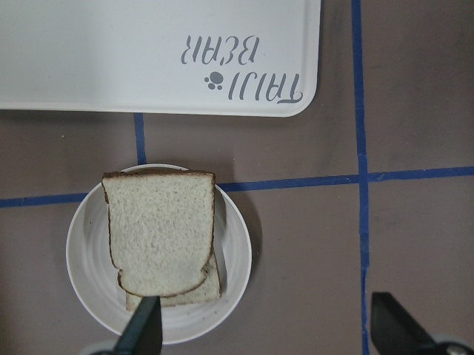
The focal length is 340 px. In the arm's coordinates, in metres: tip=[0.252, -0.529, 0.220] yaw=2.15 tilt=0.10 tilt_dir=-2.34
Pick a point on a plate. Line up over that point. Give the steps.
Plate: at (92, 273)
Spot straight below the gripper: (254, 224)
Gap right in the picture ≈ -0.182 m
Gap up in the picture ≈ -0.050 m
Picture right, in the arm's axes = (cos(yaw), sin(yaw)) = (cos(2.15), sin(2.15)) = (-0.547, 0.837)
Picture up, in the arm's axes = (-sin(yaw), cos(yaw)) = (-0.837, -0.547)
Move = gap right × picture right + gap up × picture up = -0.182 × (-0.547, 0.837) + (-0.050) × (-0.837, -0.547) = (0.141, -0.125) m
Goal = tip + move = (0.252, -0.529) + (0.141, -0.125) = (0.393, -0.654) m
Length of the move = √(0.141² + (-0.125)²) = 0.188 m
Already lined up (within 0.02 m)? 0.188 ≥ 0.02, so no
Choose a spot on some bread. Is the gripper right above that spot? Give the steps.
Bread: at (160, 210)
Spot straight below the gripper: (254, 224)
Gap right in the picture ≈ -0.095 m
Gap up in the picture ≈ 0.024 m
Picture right, in the arm's axes = (cos(yaw), sin(yaw)) = (cos(2.15), sin(2.15)) = (-0.547, 0.837)
Picture up, in the arm's axes = (-sin(yaw), cos(yaw)) = (-0.837, -0.547)
Move = gap right × picture right + gap up × picture up = -0.095 × (-0.547, 0.837) + 0.024 × (-0.837, -0.547) = (0.032, -0.093) m
Goal = tip + move = (0.252, -0.529) + (0.032, -0.093) = (0.284, -0.622) m
Length of the move = √(0.032² + (-0.093)²) = 0.098 m
Lined up (within 0.02 m)? 0.098 ≥ 0.02, so no
